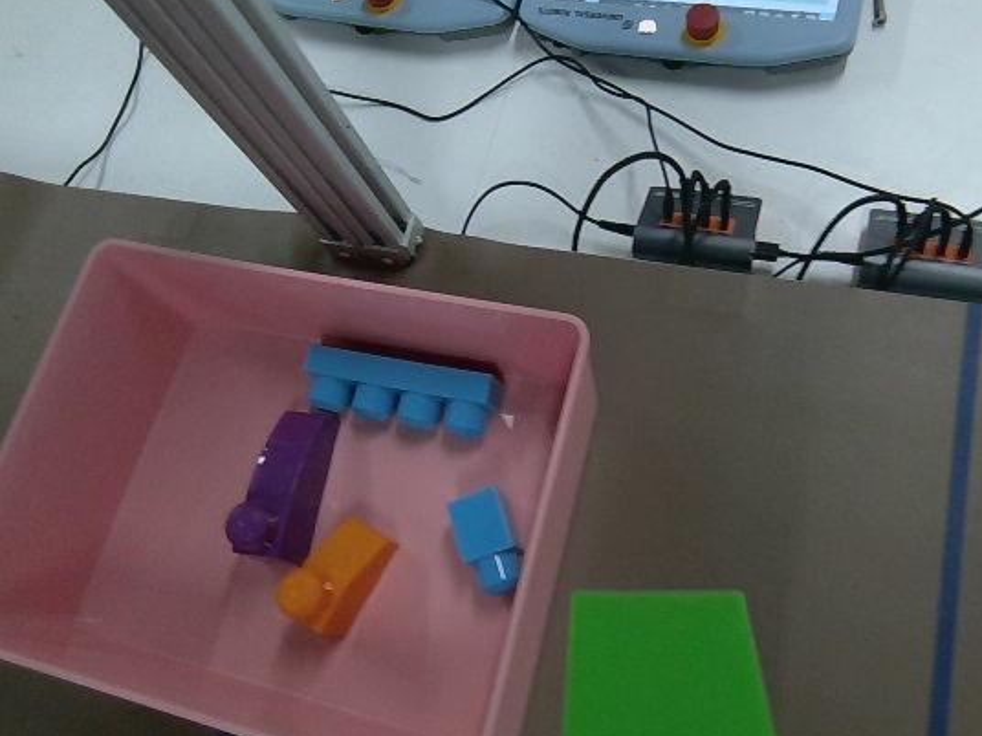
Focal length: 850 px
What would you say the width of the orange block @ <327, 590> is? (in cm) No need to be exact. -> I'd say 4 centimeters.
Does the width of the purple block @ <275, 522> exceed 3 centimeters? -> Yes
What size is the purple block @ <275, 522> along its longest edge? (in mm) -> 91 millimeters end to end.
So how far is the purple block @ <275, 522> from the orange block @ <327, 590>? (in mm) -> The distance is about 51 millimeters.
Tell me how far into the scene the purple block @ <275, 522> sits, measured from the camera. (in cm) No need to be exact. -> The purple block @ <275, 522> sits about 50 centimeters away.
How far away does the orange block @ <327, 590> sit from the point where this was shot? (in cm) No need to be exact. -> It's 49 centimeters away.
